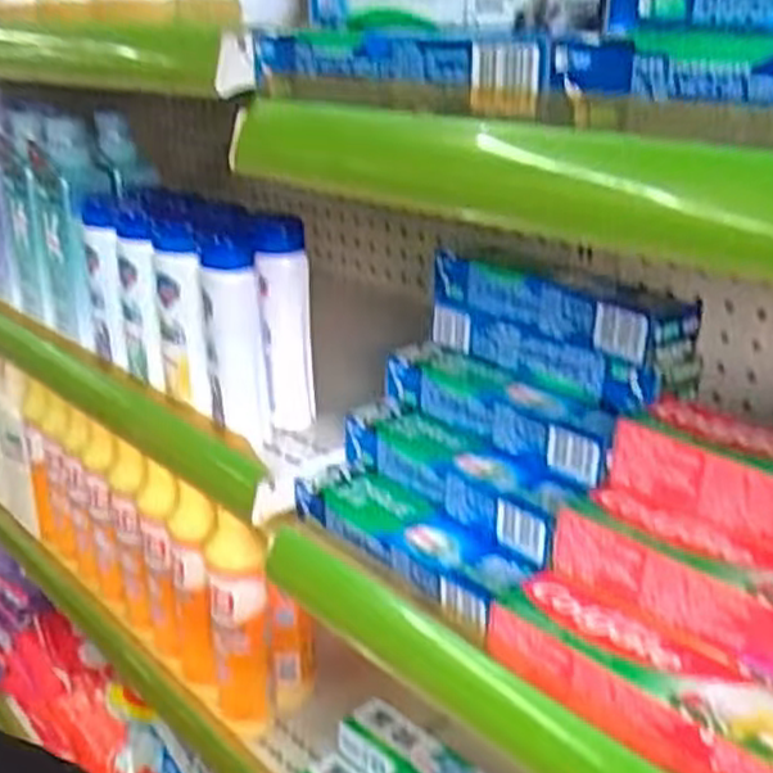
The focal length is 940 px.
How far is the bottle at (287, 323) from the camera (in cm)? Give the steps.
Opposite edges: (275, 215), (300, 432)
True size ≈ 16.2 cm
Size in the image = √((300 − 275)² + (432 − 215)²) = 218 px
Distance = focal length × true size / size in the image = 940 × 16.2 / 218 = 69.9 cm
